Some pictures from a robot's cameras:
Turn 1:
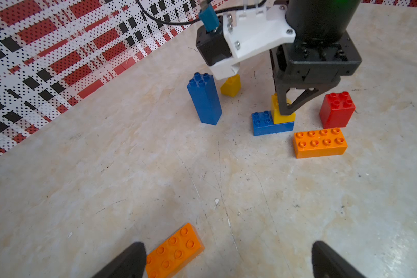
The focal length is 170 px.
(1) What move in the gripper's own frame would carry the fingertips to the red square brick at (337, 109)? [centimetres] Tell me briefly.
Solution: You'd move 15.5 cm to the right, 2.8 cm up and 17.9 cm forward.
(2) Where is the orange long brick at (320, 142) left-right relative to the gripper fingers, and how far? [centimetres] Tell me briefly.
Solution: Just about 12.9 cm to the right.
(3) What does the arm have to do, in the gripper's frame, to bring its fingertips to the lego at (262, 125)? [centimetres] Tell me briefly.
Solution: Shift 5.7 cm to the right, 0.0 cm up and 19.8 cm forward.
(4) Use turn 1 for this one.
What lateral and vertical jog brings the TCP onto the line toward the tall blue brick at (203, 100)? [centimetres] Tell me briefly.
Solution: Move the gripper 3.6 cm to the left and 3.2 cm up.
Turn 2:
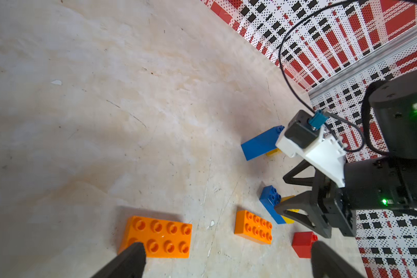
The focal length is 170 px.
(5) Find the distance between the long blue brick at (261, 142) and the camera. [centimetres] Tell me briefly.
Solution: I'd say 30.1 cm.
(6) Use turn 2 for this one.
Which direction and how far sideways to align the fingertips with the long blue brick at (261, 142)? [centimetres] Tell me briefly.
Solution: 6.1 cm to the right.
